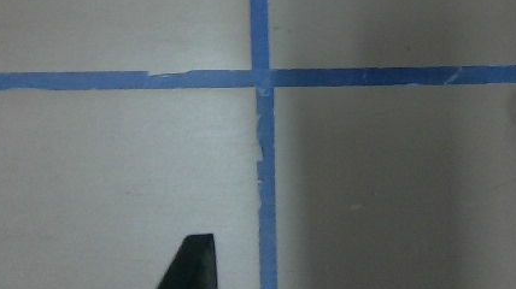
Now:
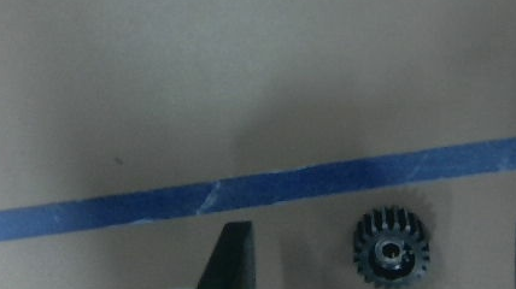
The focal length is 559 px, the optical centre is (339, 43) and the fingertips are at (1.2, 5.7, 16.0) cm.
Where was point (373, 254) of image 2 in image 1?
out of view
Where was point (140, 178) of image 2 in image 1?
[417, 59]
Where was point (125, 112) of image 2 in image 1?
[416, 20]
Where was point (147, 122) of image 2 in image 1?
[427, 27]
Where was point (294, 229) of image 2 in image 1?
[497, 99]
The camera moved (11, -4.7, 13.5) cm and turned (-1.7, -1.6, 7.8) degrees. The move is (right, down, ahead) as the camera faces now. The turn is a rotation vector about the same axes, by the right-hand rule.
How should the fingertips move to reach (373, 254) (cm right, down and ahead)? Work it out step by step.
In image 1: out of view, so can't triangulate
Depth ≈ 16.4 cm
Right of the camera = (x - centre x) · depth / focal length = (373 - 339) · 16.4 / 559 = 1.0 cm
Down from the camera = (y - centre y) · depth / focal length = (254 - 43) · 16.4 / 559 = 6.2 cm
Offset = (right, down, depth) - fingertips = (1.0, 6.2, 16.4) - (1.2, 5.7, 16.0) = (-0.2, 0.5, 0.4) cm
Between the fingers? yes
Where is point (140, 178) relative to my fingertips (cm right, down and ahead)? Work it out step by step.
In image 1: (417, 59)
Lens distortion: small
Corrected for the turn = (417, 59) rotated by (1.7, 1.6, -7.8) degrees = (433, 31)
Parallax in x = 433 - 140 = 293 px
Pixels from centre = 433 - 339 = 94 px
Depth = (focal length · move right - pixels from centre · move ahead) / parallax = (559 · 11 - 94 · 13.5) / 293 = (6149 - 1269) / 293 = 4880 / 293 = 16.7 cm
Right of the camera = (x - centre x) · depth / focal length = (140 - 339) · 16.7 / 559 = -5.9 cm
Down from the camera = (y - centre y) · depth / focal length = (178 - 43) · 16.7 / 559 = 4.0 cm
Offset = (right, down, depth) - fingertips = (-5.9, 4.0, 16.7) - (1.2, 5.7, 16.0) = (-7.1, -1.7, 0.7) cm
Between the fingers? no
